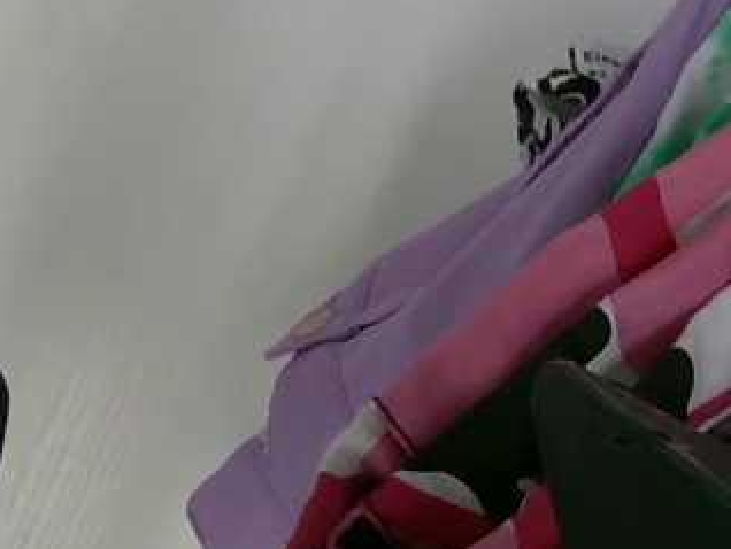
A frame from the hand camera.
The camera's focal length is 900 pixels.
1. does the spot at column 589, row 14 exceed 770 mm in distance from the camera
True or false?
false
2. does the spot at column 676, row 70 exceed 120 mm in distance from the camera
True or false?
true
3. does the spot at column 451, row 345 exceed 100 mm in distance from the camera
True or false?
true
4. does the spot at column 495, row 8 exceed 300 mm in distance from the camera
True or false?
true
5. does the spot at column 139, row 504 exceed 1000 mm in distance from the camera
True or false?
false
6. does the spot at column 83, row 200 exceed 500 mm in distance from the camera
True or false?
false
